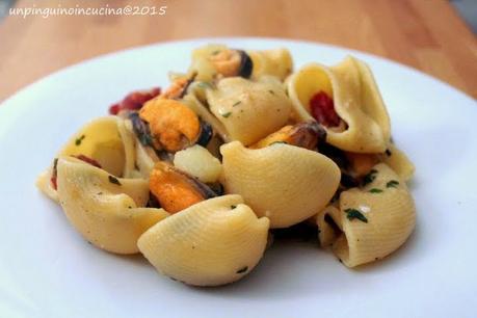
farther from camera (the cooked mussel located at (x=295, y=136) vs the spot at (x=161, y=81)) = spot at (x=161, y=81)
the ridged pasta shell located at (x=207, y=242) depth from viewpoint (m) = 0.307
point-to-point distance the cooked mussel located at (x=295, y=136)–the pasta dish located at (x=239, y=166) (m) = 0.026
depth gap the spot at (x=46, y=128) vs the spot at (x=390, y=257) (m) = 0.060
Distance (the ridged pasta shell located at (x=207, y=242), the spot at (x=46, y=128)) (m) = 0.113
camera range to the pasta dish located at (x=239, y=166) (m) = 0.326
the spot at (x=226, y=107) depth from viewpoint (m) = 0.347
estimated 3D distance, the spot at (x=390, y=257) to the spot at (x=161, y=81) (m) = 0.149
